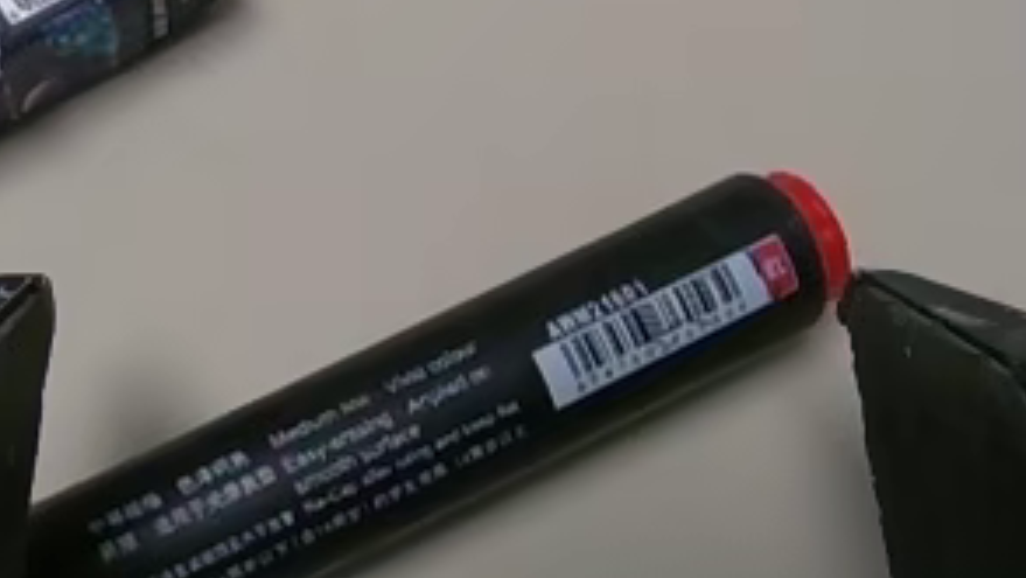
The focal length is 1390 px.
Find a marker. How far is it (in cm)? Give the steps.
Pixel: (414, 432)
Endpoints: (359, 356), (440, 515)
Apparent size = √((440 − 359)² + (515 − 356)²) = 178 px
True size ≈ 1.7 cm
Depth = focal length × true size ÷ apparent size = 1390 × 1.7 ÷ 178 = 13.3 cm
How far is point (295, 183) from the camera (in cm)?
14.9
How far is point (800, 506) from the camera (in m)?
0.142
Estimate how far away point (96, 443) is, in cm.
13.7
